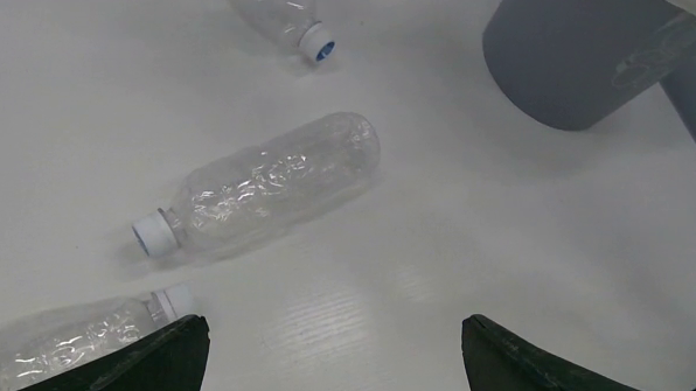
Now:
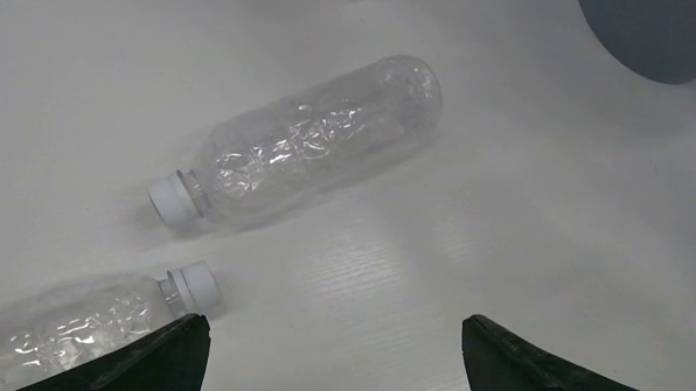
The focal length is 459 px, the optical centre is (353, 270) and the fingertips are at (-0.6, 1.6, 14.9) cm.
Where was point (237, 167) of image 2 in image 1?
[210, 203]
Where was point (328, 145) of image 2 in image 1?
[286, 183]
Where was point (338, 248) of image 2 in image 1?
[302, 276]
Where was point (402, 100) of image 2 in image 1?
[346, 147]
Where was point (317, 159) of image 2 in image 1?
[277, 195]
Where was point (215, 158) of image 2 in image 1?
[190, 196]
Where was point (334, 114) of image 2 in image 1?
[290, 158]
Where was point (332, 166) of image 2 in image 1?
[290, 202]
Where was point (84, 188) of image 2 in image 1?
[74, 229]
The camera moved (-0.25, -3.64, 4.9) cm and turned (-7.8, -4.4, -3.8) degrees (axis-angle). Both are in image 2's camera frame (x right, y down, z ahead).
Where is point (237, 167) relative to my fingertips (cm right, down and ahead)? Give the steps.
In image 1: (210, 203)
Lens distortion: small
With the camera's turn undone = (210, 203) rotated by (7.8, 4.4, 3.8) degrees = (251, 131)
Parallax in y = 131 − 167 = -36 px
Pixels from centre = 131 − 270 = -139 px
Depth = (focal length × move down − pixels from centre × move ahead) ÷ parallax = (459 × (-3.64) − (-139) × 4.9) ÷ (-36) = (-1670.76 − (-681.1)) ÷ (-36) = -989.66 ÷ (-36) = 27.5 cm
Right of the camera = (x − centre x) × depth ÷ focal length = (237 − 353) × 27.5 ÷ 459 = -6.9 cm
Down from the camera = (y − centre y) × depth ÷ focal length = (167 − 270) × 27.5 ÷ 459 = -6.2 cm
Offset = (right, down, depth) − fingertips = (-6.9, -6.2, 27.5) − (-0.6, 1.6, 14.9) = (-6.3, -7.8, 12.6) cm
Between the fingers? no
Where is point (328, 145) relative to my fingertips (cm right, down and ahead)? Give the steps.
In image 1: (286, 183)
Lens distortion: small
With the camera's turn undone = (286, 183) rotated by (7.8, 4.4, 3.8) degrees = (328, 114)
Parallax in y = 114 − 145 = -31 px
Pixels from centre = 114 − 270 = -156 px
Depth = (focal length × move down − pixels from centre × move ahead) ÷ parallax = (459 × (-3.64) − (-156) × 4.9) ÷ (-31) = (-1670.76 − (-764.4)) ÷ (-31) = -906.36 ÷ (-31) = 29.2 cm
Right of the camera = (x − centre x) × depth ÷ focal length = (328 − 353) × 29.2 ÷ 459 = -1.6 cm
Down from the camera = (y − centre y) × depth ÷ focal length = (145 − 270) × 29.2 ÷ 459 = -8.0 cm
Offset = (right, down, depth) − fingertips = (-1.6, -8.0, 29.2) − (-0.6, 1.6, 14.9) = (-1.0, -9.6, 14.3) cm
Between the fingers? no
